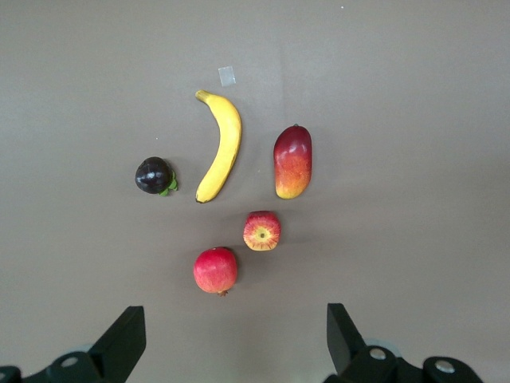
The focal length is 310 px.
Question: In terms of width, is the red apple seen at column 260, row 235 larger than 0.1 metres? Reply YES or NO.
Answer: NO

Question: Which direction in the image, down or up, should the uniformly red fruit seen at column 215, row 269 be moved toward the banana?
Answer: up

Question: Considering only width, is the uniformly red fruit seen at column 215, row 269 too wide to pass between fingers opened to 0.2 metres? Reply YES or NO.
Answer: NO

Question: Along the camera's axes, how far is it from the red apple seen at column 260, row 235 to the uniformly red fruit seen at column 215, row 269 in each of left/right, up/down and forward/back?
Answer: 0.077 metres left, then 0.059 metres down, then 0.013 metres forward

